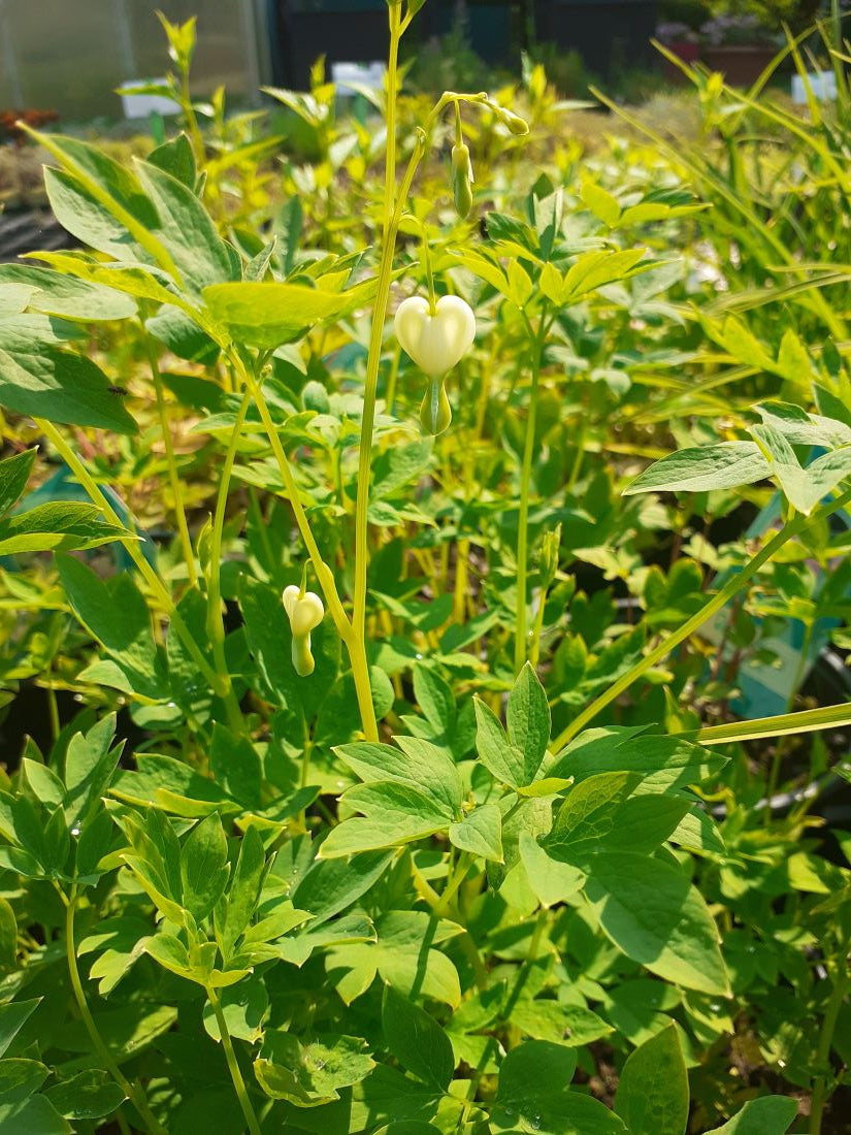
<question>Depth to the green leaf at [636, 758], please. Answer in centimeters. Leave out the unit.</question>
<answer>38.9</answer>
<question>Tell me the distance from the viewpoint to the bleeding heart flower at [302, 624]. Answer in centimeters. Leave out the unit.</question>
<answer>40.2</answer>
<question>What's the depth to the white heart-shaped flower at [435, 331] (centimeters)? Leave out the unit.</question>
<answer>42.5</answer>
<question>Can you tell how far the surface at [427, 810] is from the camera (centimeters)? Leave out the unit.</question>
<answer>38.0</answer>
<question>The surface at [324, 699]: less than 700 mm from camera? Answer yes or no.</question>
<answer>Yes.</answer>
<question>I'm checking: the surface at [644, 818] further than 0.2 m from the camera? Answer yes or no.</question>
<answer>Yes.</answer>
